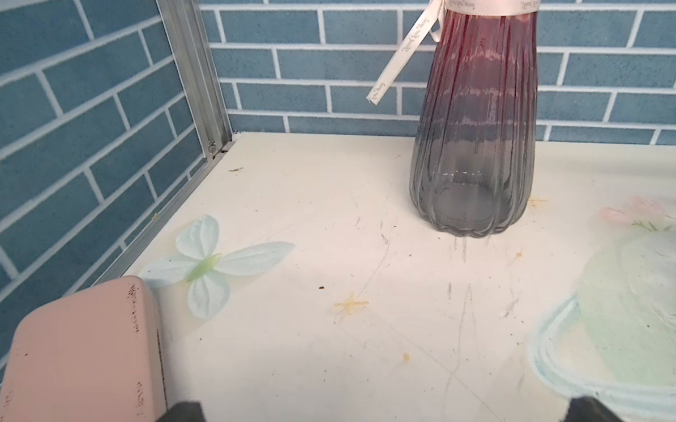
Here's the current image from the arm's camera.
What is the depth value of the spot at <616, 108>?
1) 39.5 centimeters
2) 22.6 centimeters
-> 1) 39.5 centimeters
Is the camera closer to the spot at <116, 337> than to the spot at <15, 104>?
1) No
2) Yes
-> 2) Yes
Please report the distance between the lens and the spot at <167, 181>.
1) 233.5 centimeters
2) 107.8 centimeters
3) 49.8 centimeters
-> 3) 49.8 centimeters
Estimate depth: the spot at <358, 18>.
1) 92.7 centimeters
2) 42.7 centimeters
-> 2) 42.7 centimeters
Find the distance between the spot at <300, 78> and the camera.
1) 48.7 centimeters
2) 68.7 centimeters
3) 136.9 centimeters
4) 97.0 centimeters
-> 1) 48.7 centimeters
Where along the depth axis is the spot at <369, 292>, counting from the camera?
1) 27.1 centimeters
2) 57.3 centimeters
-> 1) 27.1 centimeters
